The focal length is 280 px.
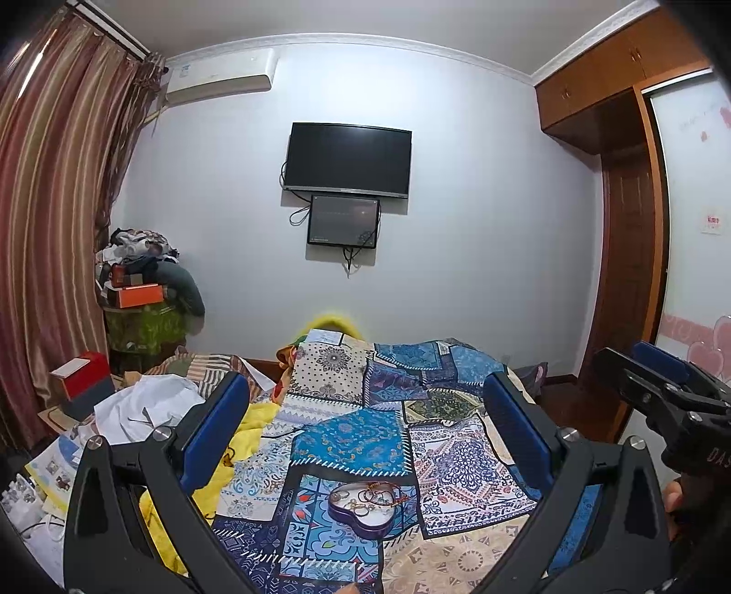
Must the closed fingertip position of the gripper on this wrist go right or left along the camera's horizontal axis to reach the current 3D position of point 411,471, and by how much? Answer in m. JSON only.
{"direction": "right", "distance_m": 0.082}

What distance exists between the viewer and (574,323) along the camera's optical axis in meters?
1.858

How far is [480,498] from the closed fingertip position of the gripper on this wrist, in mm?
363

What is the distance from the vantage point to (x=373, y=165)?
1.506m

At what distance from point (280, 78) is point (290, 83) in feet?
0.304

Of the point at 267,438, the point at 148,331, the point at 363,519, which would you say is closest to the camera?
the point at 363,519

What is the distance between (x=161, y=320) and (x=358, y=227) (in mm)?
1277

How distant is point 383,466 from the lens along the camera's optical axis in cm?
43.8

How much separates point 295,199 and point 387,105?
0.856 m

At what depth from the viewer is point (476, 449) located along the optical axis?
1.386 ft

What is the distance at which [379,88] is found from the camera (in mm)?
1484

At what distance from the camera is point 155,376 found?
79.7 cm

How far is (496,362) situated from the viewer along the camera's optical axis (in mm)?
967

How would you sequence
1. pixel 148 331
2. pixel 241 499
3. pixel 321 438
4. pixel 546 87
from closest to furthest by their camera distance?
1. pixel 241 499
2. pixel 321 438
3. pixel 148 331
4. pixel 546 87

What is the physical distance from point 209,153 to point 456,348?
1.862 meters

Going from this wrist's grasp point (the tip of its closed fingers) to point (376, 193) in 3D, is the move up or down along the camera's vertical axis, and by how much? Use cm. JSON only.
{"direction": "up", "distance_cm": 61.3}

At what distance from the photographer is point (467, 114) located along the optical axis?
1.546 metres

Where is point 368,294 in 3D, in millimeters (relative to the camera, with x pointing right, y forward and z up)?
(15, 1705, 2)

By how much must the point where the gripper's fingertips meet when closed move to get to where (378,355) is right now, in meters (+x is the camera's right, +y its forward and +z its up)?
(0.041, 0.835, -0.177)

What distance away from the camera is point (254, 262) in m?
1.622

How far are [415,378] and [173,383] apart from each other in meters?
0.879

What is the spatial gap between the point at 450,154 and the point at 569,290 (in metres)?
1.390

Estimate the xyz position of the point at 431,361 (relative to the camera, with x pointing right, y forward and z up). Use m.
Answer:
(0.248, 1.023, -0.251)

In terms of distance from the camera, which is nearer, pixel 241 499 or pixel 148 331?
pixel 241 499

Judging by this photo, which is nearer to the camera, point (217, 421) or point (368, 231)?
point (217, 421)

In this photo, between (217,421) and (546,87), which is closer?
(217,421)

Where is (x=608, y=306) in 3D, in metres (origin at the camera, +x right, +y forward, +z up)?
(1.894, 1.590, -0.094)
